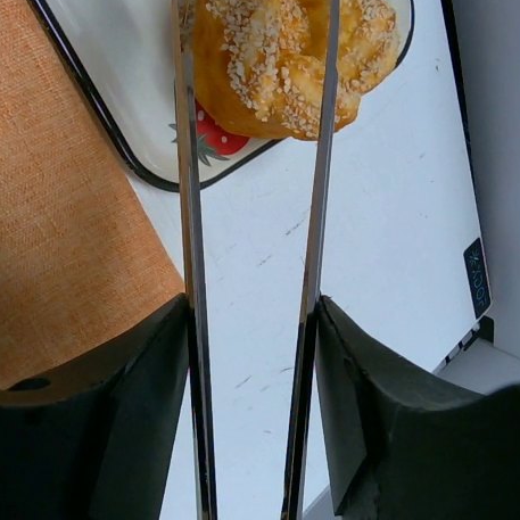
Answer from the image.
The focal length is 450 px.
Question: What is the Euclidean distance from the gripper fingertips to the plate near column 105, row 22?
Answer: 7.8 in.

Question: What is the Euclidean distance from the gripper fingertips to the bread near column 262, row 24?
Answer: 5.6 in.

